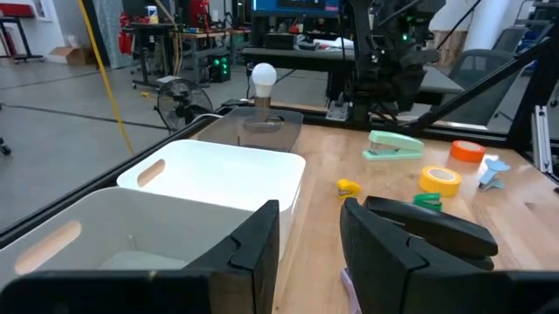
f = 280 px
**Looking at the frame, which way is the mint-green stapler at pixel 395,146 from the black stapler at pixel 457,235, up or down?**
up

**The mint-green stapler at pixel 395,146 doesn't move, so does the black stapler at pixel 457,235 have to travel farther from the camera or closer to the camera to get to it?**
farther

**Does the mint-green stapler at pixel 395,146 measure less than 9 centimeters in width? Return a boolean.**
True

